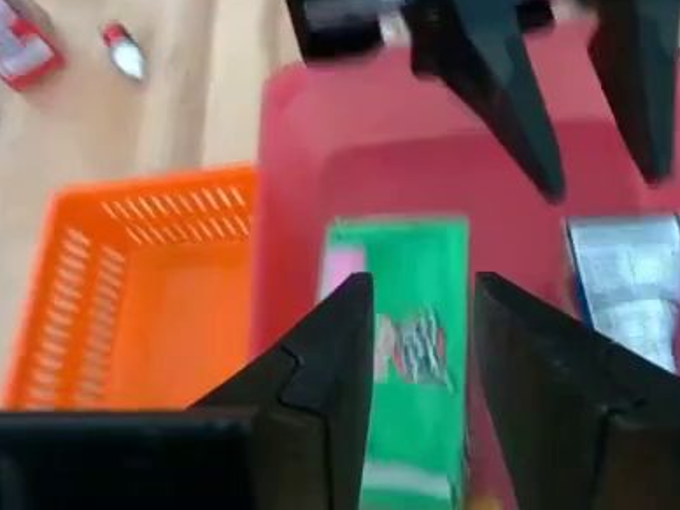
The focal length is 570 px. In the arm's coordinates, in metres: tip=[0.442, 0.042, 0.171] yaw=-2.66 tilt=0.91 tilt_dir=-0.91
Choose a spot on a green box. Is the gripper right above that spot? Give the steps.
Green box: pixel (405, 353)
Spot straight below the gripper: (441, 346)
Error right in the picture ≈ -0.010 m
Error up in the picture ≈ -0.002 m
Picture right, in the arm's axes = (cos(yaw), sin(yaw)) = (cos(-2.66), sin(-2.66)) = (-0.886, -0.463)
Picture up, in the arm's axes = (-sin(yaw), cos(yaw)) = (0.463, -0.886)
Move = error right · picture right + error up · picture up = -0.010 · (-0.886, -0.463) + (-0.002) · (0.463, -0.886) = (0.008, 0.006) m
New position = tip + move = (0.442, 0.042) + (0.008, 0.006) = (0.450, 0.048) m
Length of the move = √(0.008² + 0.006²) = 0.010 m
Lined up (within 0.02 m)? 0.010 < 0.02, so yes
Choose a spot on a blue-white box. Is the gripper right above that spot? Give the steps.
Blue-white box: pixel (626, 291)
Spot straight below the gripper: (441, 346)
Error right in the picture ≈ 0.055 m
Error up in the picture ≈ 0.024 m
Picture right, in the arm's axes = (cos(yaw), sin(yaw)) = (cos(-2.66), sin(-2.66)) = (-0.886, -0.463)
Picture up, in the arm's axes = (-sin(yaw), cos(yaw)) = (0.463, -0.886)
Move = error right · picture right + error up · picture up = 0.055 · (-0.886, -0.463) + 0.024 · (0.463, -0.886) = (-0.038, -0.047) m
New position = tip + move = (0.442, 0.042) + (-0.038, -0.047) = (0.404, -0.005) m
Length of the move = √((-0.038)² + (-0.047)²) = 0.060 m
Lined up (within 0.02 m)? 0.060 ≥ 0.02, so no
